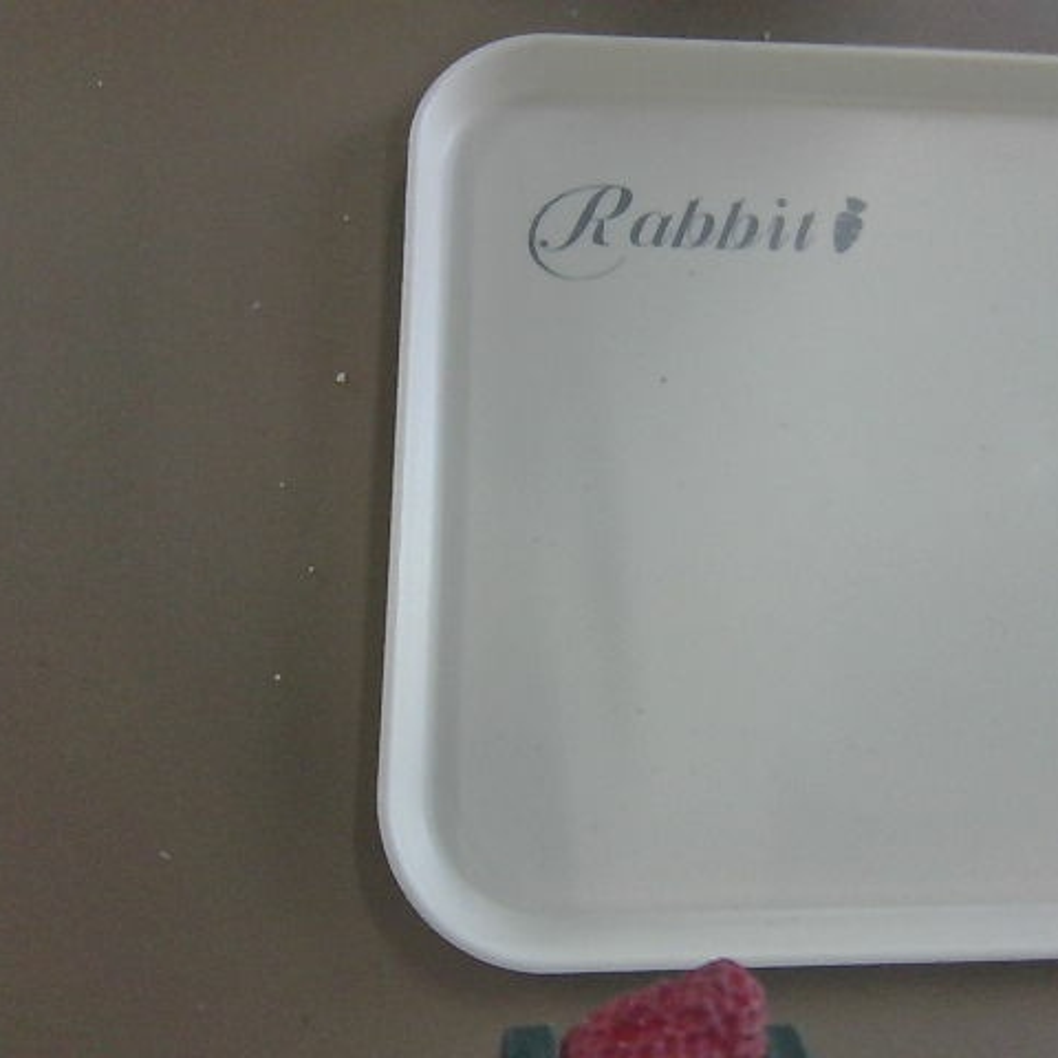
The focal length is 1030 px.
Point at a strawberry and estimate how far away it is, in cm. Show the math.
Position in the image: (704, 1012)
Endpoints: (600, 1008), (765, 1008)
Apparent span = 765 - 600 = 165 px
Physical span ≈ 2.3 cm
Depth = focal length · physical span / apparent span = 1030 · 2.3 / 165 = 14.4 cm
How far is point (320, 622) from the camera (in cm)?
22.6
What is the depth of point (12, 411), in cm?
23.5
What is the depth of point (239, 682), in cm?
22.0
